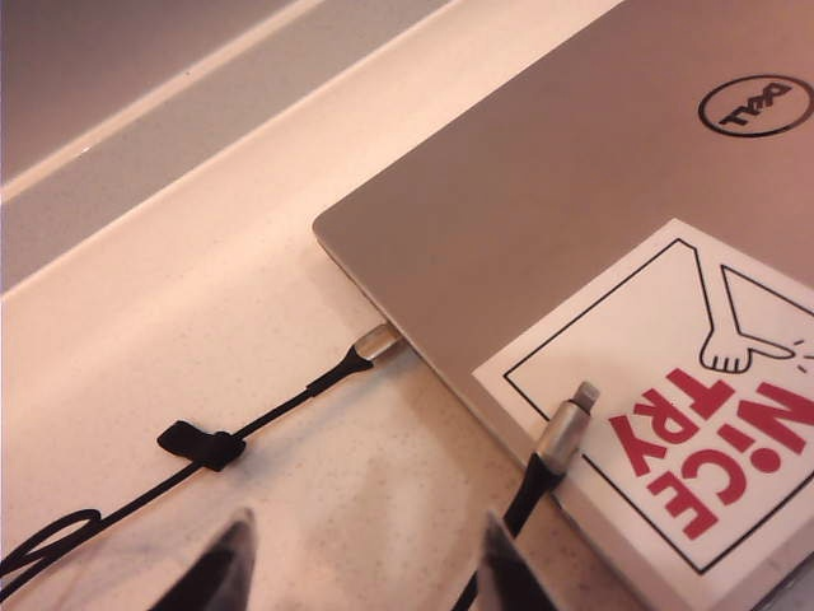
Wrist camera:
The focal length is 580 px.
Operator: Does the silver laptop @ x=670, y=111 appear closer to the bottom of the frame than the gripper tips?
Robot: no
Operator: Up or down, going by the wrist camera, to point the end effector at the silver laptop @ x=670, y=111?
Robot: up
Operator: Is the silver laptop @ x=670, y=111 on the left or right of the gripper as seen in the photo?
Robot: right
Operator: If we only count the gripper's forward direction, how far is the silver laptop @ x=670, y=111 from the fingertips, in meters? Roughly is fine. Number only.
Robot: 0.18
